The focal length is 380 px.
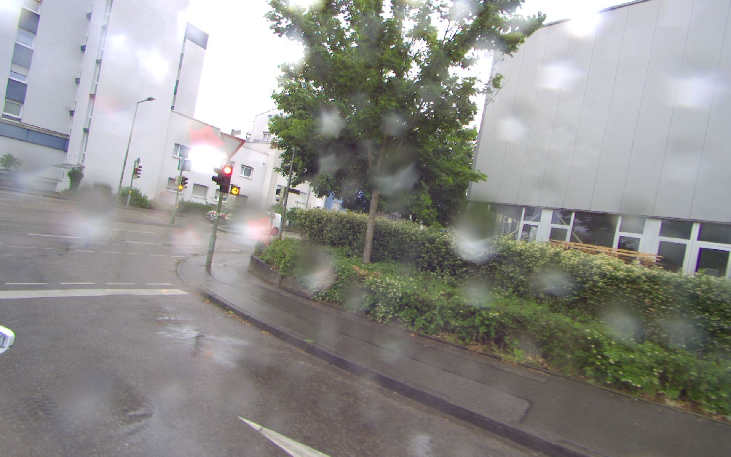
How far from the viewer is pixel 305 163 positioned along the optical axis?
719 inches

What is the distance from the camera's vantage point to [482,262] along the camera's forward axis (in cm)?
748

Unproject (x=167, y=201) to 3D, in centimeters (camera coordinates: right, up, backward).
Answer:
(-1923, 349, -3619)

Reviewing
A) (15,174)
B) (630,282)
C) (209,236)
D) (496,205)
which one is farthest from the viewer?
(15,174)

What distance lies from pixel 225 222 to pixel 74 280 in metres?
24.1

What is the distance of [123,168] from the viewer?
99.8ft

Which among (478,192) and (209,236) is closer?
(478,192)

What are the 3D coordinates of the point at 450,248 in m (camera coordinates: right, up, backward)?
(1.78, -0.21, -8.05)

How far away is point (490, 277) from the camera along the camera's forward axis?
779 centimetres

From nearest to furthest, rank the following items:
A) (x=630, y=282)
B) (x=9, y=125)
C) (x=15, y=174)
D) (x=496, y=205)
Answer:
(x=630, y=282) → (x=496, y=205) → (x=15, y=174) → (x=9, y=125)

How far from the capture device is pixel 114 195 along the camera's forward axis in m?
32.2

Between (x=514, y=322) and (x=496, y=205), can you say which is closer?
(x=514, y=322)

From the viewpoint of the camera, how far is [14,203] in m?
20.1

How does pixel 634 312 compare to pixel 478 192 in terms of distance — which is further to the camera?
pixel 478 192

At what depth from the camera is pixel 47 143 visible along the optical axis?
32102 millimetres

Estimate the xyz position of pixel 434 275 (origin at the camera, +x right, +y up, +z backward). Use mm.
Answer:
(1385, -738, -7761)

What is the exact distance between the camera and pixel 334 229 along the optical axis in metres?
11.3

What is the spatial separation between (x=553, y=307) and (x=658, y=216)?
985cm

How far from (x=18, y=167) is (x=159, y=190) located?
10.3m

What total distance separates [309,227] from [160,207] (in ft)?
86.1

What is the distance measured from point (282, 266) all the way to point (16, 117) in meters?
35.3

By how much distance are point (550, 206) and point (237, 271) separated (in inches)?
497

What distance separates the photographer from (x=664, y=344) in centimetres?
532
